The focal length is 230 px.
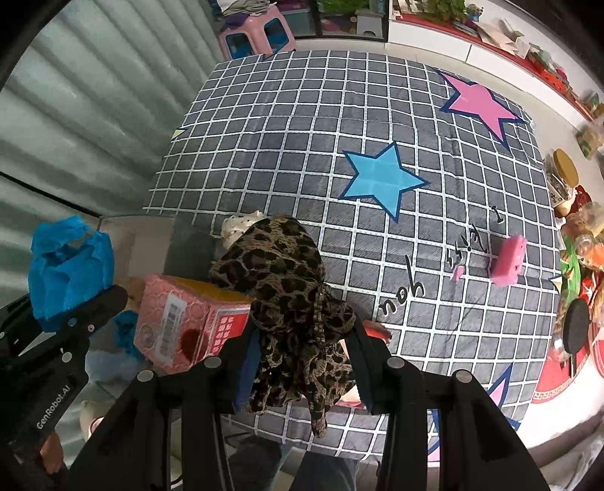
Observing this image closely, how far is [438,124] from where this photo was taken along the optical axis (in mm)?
305

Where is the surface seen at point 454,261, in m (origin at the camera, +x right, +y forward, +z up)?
(0.204, 0.270, -0.006)

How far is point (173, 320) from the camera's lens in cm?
16.3

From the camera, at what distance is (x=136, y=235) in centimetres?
26.4

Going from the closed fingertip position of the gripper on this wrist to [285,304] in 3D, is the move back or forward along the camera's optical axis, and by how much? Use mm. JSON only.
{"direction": "back", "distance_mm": 34}

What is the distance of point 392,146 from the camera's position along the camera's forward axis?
0.314 meters

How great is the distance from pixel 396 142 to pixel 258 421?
0.463 m

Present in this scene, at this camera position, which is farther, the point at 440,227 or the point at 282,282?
the point at 440,227

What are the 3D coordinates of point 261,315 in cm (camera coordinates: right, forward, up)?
(-1.8, 9.6, -2.5)

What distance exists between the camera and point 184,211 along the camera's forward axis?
1.161ft

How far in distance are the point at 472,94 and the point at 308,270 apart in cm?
53.0

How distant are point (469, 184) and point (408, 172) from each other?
0.104m

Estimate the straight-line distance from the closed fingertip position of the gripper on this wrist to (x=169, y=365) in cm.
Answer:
13.0

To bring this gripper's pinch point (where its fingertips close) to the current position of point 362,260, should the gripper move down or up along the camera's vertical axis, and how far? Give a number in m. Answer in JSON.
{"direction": "up", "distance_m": 0.033}

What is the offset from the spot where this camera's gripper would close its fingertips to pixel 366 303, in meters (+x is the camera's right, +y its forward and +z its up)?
(0.077, 0.153, -0.020)

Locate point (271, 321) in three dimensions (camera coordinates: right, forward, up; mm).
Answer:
(-14, 95, -27)

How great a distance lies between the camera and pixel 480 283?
0.255 m

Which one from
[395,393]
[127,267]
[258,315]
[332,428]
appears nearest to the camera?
[395,393]

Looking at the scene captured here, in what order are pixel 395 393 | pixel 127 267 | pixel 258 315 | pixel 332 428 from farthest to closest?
1. pixel 127 267
2. pixel 332 428
3. pixel 258 315
4. pixel 395 393

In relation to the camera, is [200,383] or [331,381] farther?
[331,381]

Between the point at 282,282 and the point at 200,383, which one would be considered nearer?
the point at 200,383

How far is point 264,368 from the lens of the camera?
4.10 inches

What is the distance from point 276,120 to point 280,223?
1.066 ft

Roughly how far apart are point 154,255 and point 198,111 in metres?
0.358

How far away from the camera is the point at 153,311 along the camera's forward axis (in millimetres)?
169

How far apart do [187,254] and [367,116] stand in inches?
13.80

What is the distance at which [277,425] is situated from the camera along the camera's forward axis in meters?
0.260
